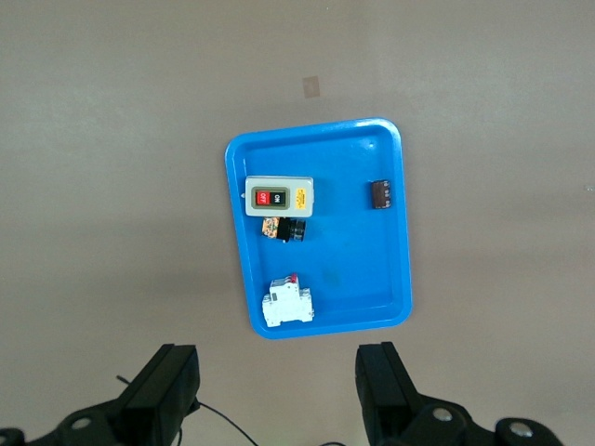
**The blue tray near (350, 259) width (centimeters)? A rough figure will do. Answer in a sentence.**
The blue tray near (350, 259) is approximately 26 centimeters in width.

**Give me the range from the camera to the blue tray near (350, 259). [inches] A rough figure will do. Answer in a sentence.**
The range from the camera to the blue tray near (350, 259) is 24 inches.

